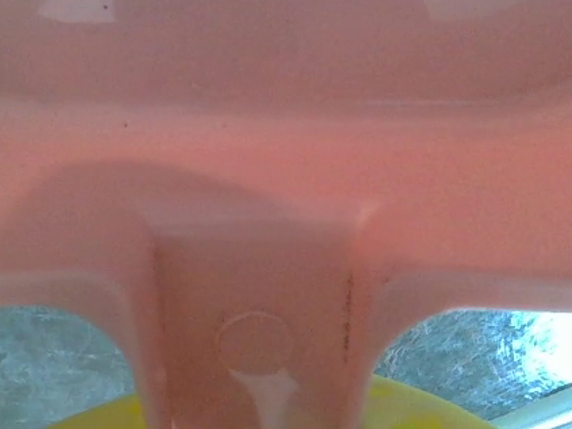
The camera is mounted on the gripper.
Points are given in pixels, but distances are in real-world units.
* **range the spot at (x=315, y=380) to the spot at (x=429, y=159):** 0.031 m
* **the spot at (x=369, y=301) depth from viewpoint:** 0.055 m
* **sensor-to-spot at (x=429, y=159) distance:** 0.067 m
